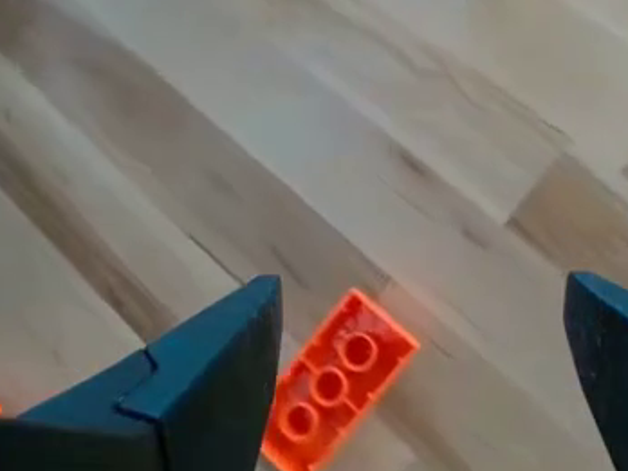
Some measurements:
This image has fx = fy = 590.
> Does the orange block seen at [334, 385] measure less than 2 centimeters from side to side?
no
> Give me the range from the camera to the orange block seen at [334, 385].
about 20.8 centimeters
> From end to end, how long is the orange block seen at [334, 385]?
about 6.5 centimeters
